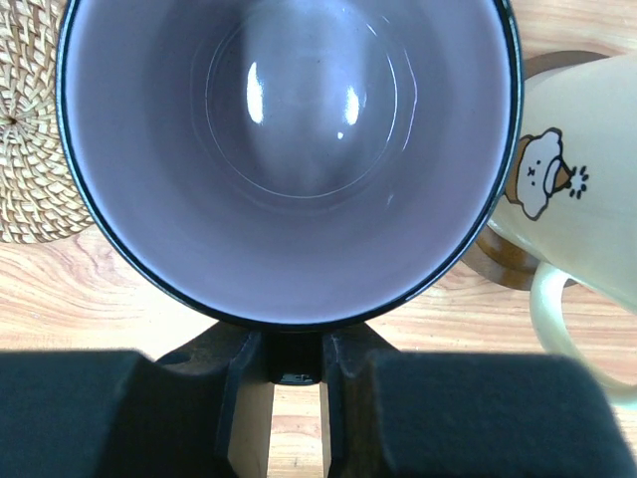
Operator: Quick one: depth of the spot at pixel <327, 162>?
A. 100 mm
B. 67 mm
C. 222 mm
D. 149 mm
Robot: D
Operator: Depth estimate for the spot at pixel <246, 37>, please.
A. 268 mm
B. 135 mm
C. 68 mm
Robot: B
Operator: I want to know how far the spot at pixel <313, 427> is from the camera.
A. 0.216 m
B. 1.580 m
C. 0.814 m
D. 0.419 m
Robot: A
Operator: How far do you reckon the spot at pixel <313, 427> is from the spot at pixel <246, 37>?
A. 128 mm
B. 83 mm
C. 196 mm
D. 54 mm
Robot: C
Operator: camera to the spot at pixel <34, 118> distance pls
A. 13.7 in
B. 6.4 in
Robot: B
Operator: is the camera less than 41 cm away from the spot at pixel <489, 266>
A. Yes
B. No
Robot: A
